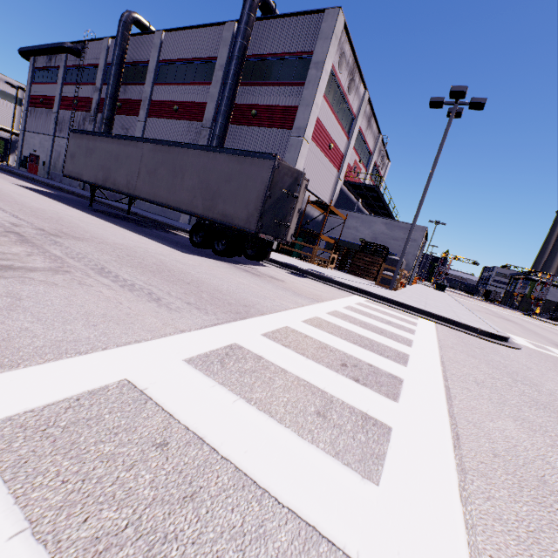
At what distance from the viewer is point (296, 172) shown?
33.0 feet

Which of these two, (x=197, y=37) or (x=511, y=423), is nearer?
(x=511, y=423)

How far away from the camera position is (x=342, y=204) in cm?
2789

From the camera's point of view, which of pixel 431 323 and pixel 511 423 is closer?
pixel 511 423

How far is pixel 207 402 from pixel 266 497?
84cm

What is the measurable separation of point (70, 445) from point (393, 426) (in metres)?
2.48

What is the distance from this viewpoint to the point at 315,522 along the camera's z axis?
1.47 m

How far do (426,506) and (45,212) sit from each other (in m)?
11.9

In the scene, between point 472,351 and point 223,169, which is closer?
point 472,351

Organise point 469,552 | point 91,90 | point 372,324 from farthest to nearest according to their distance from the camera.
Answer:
point 91,90 > point 372,324 > point 469,552

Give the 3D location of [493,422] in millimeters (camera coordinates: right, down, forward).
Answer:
(2513, 1684, 3275)

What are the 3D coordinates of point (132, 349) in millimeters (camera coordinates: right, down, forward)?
(-1370, 654, 2602)

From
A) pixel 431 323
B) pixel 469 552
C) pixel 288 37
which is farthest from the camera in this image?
pixel 288 37

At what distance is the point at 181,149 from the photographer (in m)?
11.9

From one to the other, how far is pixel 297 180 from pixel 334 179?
15.5 metres

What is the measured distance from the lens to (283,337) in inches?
159

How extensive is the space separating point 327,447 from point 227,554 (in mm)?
1021

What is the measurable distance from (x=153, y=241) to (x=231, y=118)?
1508 cm

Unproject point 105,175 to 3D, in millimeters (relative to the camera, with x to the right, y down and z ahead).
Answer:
(-9169, -5474, 14781)

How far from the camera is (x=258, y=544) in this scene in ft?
4.23

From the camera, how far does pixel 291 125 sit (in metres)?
18.1

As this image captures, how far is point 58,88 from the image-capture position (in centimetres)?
3159

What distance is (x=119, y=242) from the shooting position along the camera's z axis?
762 cm
